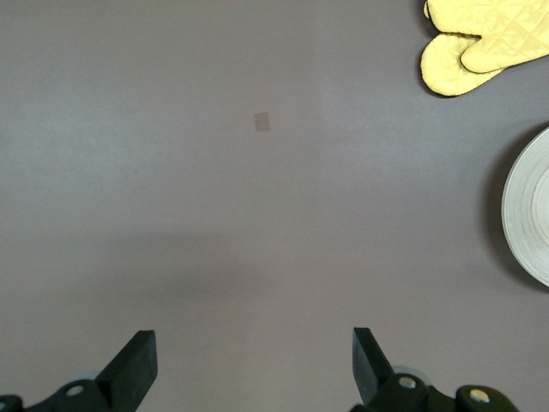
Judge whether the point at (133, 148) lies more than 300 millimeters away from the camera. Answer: yes
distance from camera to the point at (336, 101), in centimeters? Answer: 54.6 centimeters
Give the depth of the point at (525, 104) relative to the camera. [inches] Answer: 21.0 inches
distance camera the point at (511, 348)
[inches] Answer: 22.7 inches
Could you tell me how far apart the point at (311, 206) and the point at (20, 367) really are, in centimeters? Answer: 62.2 centimeters
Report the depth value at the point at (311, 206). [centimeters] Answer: 56.5 centimeters
